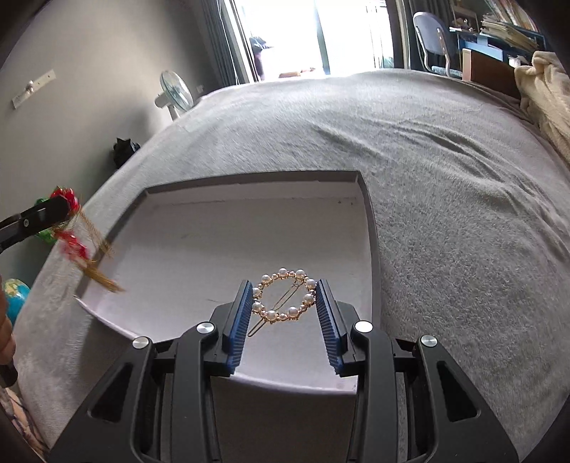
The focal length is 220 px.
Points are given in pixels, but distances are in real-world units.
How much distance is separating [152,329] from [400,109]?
561 mm

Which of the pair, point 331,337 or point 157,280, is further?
point 157,280

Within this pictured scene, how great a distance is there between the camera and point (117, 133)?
1.123m

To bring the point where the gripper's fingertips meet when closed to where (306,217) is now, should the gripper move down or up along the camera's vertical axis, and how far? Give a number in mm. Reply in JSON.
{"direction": "up", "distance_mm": 53}

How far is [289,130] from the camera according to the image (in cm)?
37.5

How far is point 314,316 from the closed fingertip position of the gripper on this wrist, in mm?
39

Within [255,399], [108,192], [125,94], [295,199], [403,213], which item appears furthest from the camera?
[125,94]

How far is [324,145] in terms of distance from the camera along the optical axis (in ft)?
1.030

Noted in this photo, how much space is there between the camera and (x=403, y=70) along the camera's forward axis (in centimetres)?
57.5

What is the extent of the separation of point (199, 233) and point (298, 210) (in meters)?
0.113

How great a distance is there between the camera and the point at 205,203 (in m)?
0.269

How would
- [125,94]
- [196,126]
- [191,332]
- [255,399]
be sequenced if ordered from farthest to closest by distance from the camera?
[125,94] > [196,126] > [255,399] > [191,332]

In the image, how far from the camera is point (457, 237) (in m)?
0.160

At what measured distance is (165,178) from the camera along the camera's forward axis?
0.353 meters

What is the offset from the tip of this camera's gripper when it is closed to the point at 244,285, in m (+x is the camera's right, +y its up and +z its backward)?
(-0.021, 0.009, 0.018)

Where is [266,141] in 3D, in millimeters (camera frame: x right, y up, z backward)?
(-28, 161, -359)

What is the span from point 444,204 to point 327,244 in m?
0.140

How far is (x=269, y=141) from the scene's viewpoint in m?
0.357

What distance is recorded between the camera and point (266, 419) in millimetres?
106

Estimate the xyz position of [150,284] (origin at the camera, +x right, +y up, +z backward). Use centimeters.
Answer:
(-13.9, -5.4, -19.9)

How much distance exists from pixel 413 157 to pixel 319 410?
1.002ft

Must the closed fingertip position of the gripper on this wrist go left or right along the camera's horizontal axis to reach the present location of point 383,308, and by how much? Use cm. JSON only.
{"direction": "right", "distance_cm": 7.3}

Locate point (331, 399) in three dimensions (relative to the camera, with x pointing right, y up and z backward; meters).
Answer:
(0.032, -0.107, -0.109)

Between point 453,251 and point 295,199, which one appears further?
point 295,199

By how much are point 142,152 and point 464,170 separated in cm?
74.1

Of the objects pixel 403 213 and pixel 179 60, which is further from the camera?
pixel 179 60

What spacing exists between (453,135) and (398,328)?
37.0cm
